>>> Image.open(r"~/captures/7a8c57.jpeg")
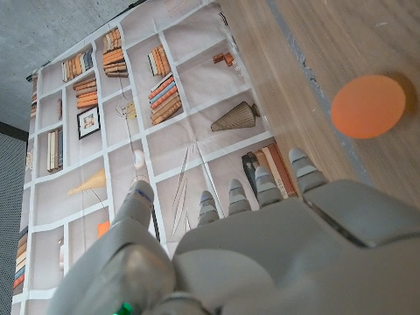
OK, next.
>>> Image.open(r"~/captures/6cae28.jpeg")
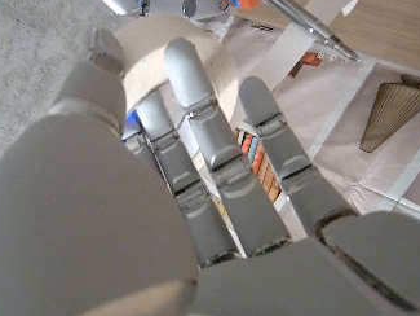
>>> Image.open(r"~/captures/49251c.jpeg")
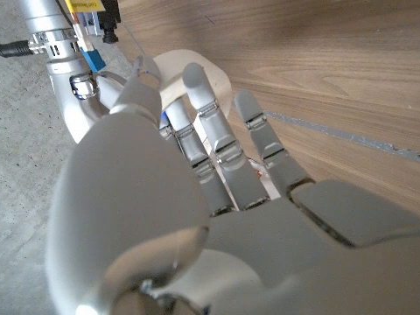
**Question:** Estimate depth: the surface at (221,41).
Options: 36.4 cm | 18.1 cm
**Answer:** 36.4 cm

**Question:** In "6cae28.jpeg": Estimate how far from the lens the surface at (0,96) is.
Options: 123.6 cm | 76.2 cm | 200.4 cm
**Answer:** 76.2 cm

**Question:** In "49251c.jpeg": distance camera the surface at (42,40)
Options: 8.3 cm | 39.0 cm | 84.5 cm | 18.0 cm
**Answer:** 18.0 cm

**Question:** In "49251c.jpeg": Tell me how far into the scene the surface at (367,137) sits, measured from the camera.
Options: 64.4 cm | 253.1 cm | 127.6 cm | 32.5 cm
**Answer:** 32.5 cm

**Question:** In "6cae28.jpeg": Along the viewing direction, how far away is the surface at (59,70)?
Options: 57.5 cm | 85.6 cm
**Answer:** 85.6 cm

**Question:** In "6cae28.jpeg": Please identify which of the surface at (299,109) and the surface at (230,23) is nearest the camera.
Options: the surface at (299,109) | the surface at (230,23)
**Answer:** the surface at (299,109)

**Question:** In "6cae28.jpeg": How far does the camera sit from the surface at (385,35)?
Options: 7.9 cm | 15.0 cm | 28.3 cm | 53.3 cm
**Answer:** 53.3 cm

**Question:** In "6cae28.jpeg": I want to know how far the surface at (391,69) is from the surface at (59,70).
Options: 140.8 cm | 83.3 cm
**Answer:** 83.3 cm

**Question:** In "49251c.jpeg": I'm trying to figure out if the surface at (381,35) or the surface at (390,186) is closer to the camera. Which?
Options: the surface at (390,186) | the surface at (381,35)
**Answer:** the surface at (381,35)

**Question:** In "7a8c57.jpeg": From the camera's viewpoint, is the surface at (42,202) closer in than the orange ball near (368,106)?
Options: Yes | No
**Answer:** No

